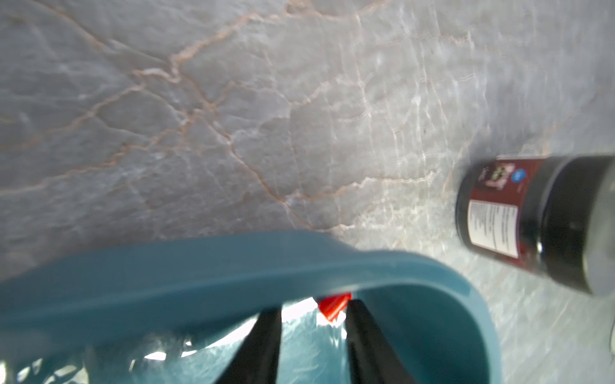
<question>Along the approach axis only, how far from the fingertips to the small black round canister at pixel column 535, row 211?
a. 3.2 cm
b. 5.7 cm</question>
<answer>a</answer>
<question>To point the jaws dead-on at the small black round canister at pixel column 535, row 211, how much should they move horizontally and vertically in the gripper's own frame?
a. 11.6 cm left / 2.9 cm down
b. 11.6 cm right / 2.9 cm down
c. 11.6 cm right / 2.9 cm up
d. 11.6 cm left / 2.9 cm up</question>
<answer>c</answer>
